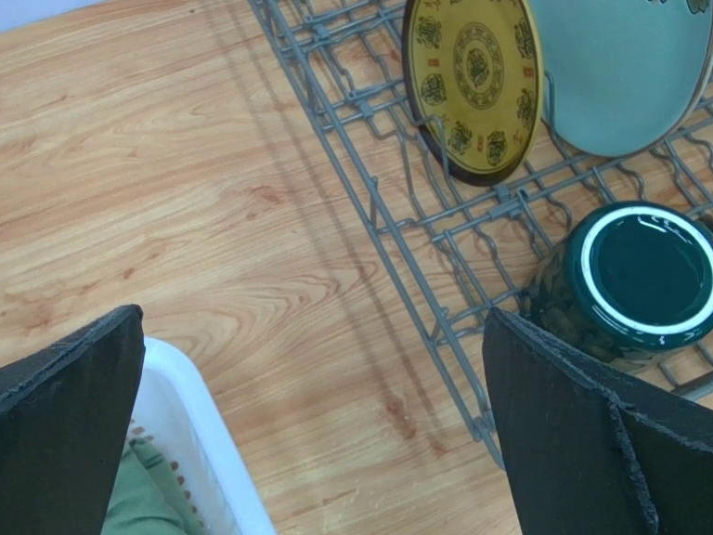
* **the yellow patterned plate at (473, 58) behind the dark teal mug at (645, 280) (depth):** 77 mm.
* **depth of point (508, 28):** 353 mm.
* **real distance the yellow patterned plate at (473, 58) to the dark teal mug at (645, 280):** 178 mm.
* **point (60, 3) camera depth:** 504 mm.
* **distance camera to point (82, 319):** 407 mm.
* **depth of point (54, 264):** 422 mm.
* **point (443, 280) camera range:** 416 mm.
